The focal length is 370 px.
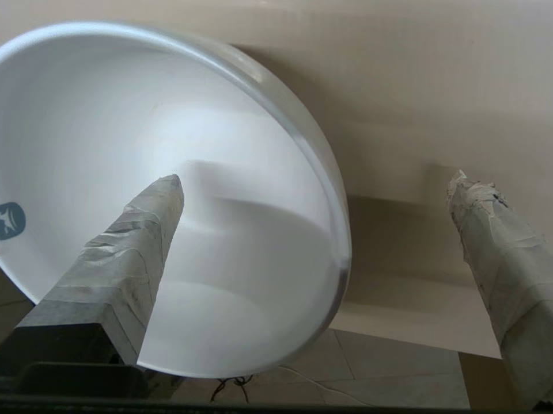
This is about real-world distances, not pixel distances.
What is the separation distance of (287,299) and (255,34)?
0.092m

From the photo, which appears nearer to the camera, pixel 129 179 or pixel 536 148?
pixel 536 148

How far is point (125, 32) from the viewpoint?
0.081 m

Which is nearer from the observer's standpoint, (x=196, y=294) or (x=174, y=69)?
(x=174, y=69)

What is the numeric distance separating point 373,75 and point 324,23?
0.075 ft

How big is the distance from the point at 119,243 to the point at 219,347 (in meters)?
0.064

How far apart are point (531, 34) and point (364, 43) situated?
1.91 inches

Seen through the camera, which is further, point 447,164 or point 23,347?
point 447,164

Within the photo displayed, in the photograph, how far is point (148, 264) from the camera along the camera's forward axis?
0.094m

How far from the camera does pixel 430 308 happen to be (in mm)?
168

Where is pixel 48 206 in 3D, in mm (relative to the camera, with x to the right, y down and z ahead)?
(-79, 0, 130)

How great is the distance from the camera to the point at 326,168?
8.3 cm

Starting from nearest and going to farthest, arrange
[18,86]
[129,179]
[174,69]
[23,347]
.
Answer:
[23,347]
[18,86]
[174,69]
[129,179]

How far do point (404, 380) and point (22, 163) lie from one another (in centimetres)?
176.0

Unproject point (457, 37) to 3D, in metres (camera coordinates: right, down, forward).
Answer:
(0.055, -0.052, 0.111)

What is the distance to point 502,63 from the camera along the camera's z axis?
0.367 feet

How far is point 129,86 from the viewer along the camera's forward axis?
12.4 centimetres

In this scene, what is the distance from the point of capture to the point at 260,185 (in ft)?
0.472

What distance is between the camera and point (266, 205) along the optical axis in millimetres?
147

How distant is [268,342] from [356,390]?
177.1 cm

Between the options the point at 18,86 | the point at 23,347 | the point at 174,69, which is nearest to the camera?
the point at 23,347

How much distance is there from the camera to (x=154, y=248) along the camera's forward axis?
0.323 feet

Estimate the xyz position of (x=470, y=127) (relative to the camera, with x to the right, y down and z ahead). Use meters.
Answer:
(0.066, -0.027, 0.123)
